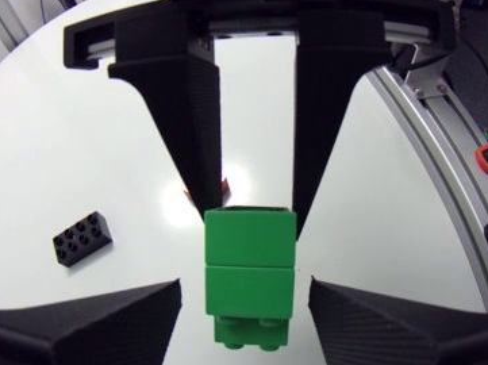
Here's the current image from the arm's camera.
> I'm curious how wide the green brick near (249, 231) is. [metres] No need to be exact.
0.02 m.
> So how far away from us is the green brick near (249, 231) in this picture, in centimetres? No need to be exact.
10 cm.
